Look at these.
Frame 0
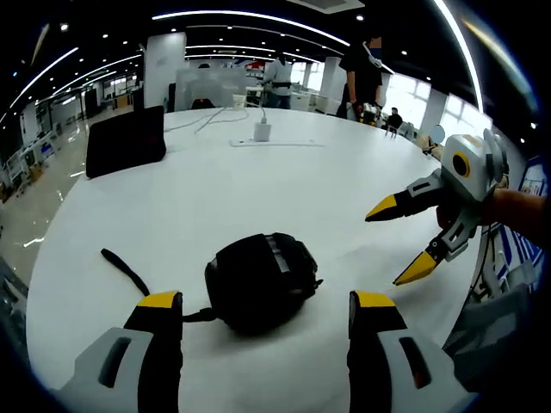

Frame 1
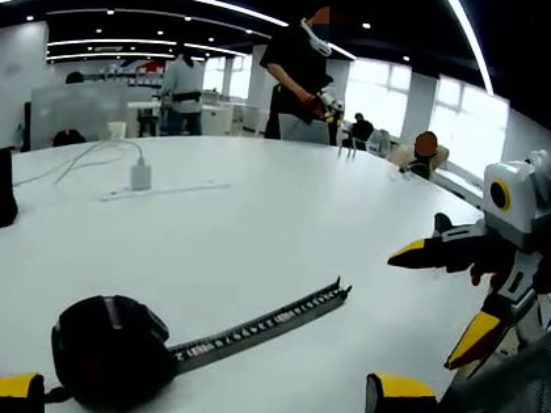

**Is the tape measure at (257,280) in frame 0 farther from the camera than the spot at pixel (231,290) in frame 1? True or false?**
False

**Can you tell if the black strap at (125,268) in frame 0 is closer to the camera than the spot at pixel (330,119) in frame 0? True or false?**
True

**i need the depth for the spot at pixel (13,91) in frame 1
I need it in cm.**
269.1

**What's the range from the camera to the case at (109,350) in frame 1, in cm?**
12.8

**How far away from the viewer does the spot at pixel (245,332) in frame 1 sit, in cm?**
25.2

